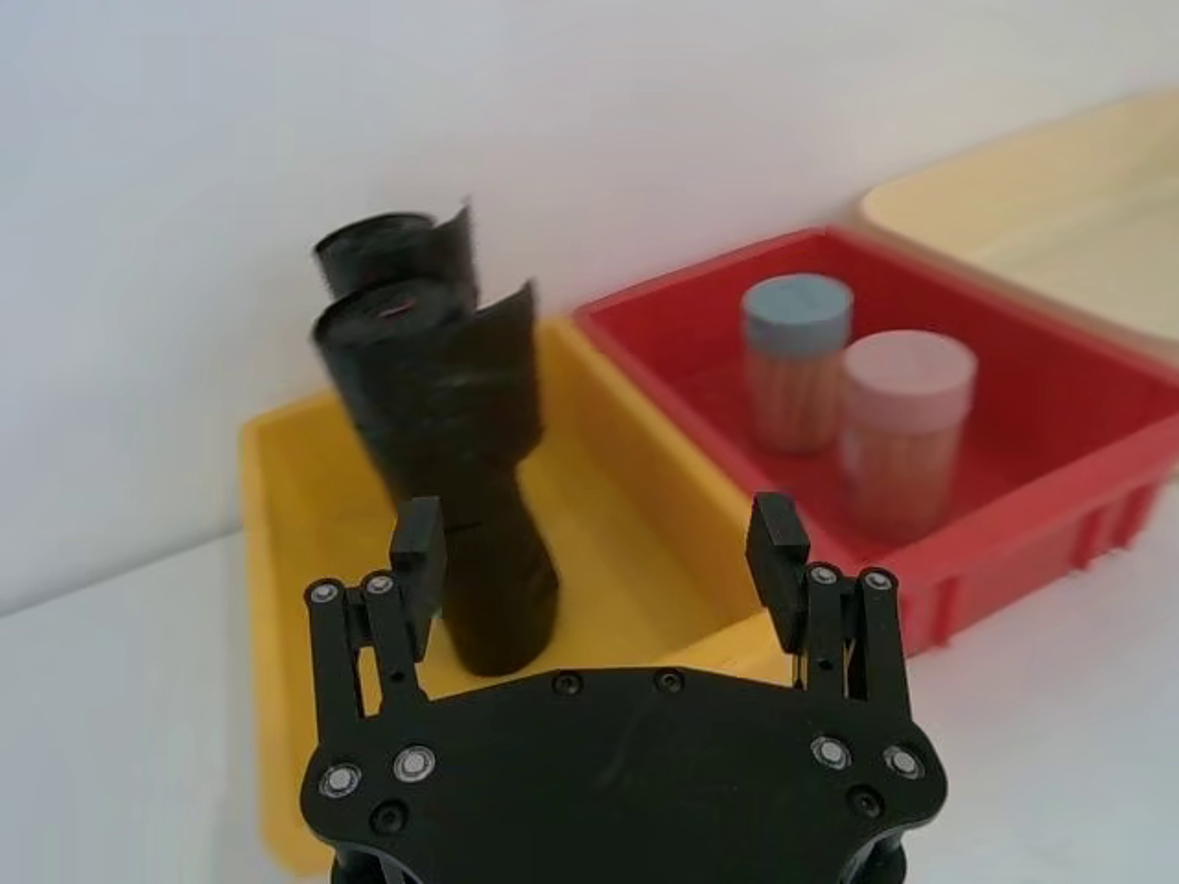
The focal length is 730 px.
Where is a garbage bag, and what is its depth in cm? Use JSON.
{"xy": [459, 488], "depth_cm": 26.6}
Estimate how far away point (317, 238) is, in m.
0.357
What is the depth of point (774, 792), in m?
0.100
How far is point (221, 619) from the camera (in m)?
0.371
